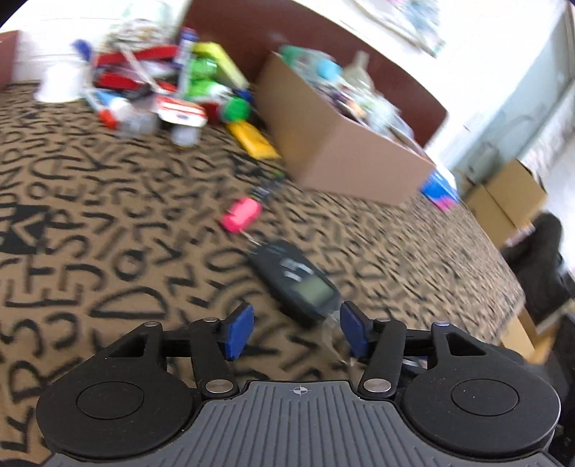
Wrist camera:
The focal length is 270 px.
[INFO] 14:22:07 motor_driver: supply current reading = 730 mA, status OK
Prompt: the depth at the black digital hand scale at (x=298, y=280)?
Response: 226 millimetres.

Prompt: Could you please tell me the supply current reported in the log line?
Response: 730 mA

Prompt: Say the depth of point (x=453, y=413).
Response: 45 millimetres.

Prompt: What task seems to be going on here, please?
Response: It looks as though assorted small items on the table are being picked up or sorted.

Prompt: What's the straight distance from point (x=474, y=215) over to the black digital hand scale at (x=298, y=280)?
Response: 1571 millimetres.

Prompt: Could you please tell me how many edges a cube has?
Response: 12 edges

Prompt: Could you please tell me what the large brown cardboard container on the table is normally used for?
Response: Storing or carrying things.

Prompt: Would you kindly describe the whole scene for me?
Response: A brown patterned table surface holds a black device with a small screen, a pink and black item and a pile of colourful objects. A cardboard box stands towards the back. Black parts with two round knobs and blue pieces fill the near edge of the view.

